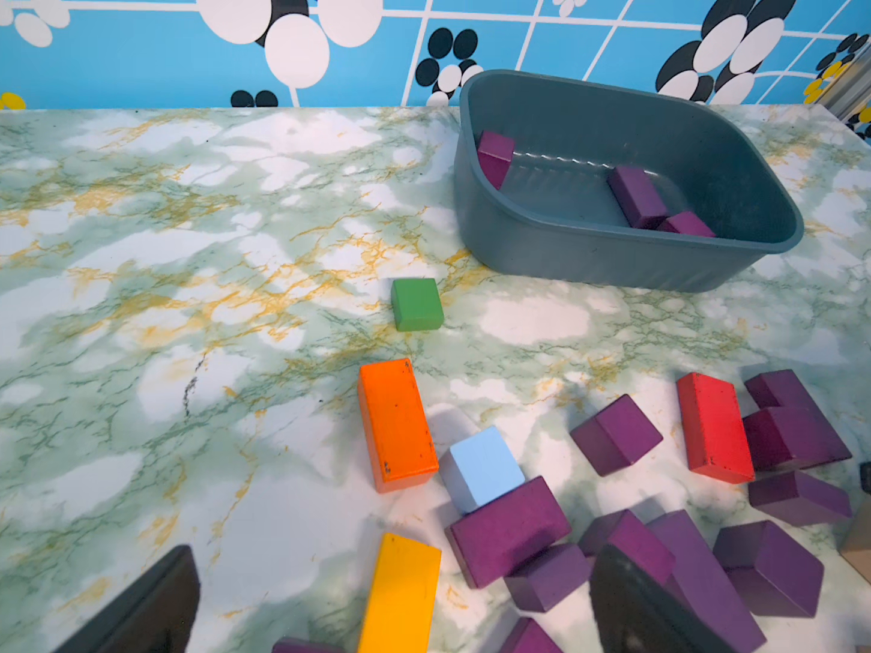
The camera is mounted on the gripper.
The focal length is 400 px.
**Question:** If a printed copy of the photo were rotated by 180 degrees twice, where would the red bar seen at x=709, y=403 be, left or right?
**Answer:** Right.

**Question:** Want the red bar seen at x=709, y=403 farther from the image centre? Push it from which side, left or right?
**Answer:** Left.

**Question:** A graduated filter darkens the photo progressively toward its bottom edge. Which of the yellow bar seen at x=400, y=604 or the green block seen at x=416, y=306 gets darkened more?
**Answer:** The yellow bar.

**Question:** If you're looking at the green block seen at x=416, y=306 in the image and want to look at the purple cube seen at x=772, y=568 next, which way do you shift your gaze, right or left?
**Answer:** Right.

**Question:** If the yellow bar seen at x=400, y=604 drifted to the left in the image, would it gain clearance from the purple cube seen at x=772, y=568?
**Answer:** Yes.

